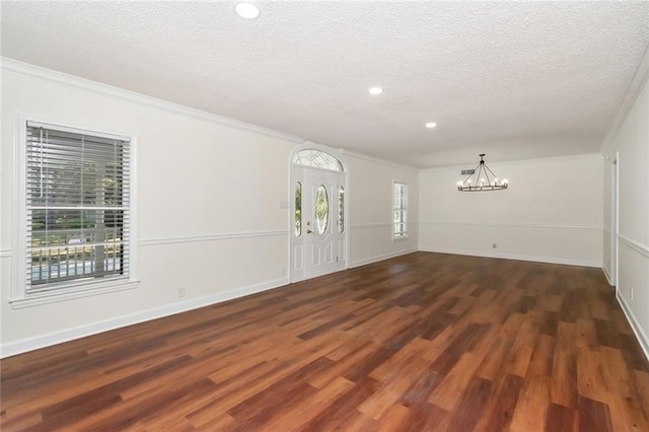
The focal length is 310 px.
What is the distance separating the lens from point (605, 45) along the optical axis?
2355 millimetres

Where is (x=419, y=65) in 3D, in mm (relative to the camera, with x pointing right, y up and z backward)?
(829, 1316, -2709)

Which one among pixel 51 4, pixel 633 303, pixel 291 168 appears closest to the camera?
pixel 51 4

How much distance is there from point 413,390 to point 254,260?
3.21 m

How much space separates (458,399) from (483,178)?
24.7ft

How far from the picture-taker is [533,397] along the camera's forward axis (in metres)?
2.19

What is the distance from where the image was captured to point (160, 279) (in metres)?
3.78

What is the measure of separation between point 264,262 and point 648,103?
4.85 meters

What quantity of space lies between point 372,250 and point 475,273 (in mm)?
2329

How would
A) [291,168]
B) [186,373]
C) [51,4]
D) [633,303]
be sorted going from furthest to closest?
[291,168]
[633,303]
[186,373]
[51,4]

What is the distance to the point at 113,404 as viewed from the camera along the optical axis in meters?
2.11

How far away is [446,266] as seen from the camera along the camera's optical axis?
281 inches

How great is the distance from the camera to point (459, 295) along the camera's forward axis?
474cm

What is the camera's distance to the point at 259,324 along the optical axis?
11.8 feet

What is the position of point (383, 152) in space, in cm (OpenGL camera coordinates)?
(131, 140, -687)

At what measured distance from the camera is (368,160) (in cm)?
741

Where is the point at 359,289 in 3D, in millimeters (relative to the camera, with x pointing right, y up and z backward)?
(577, -1212, -5109)

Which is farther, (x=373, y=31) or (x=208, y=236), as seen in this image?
(x=208, y=236)

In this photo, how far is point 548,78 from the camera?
9.66ft

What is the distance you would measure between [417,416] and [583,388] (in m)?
1.35

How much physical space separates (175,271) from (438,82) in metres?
3.73

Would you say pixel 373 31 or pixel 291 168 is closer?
pixel 373 31

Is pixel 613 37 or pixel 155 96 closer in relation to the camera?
pixel 613 37
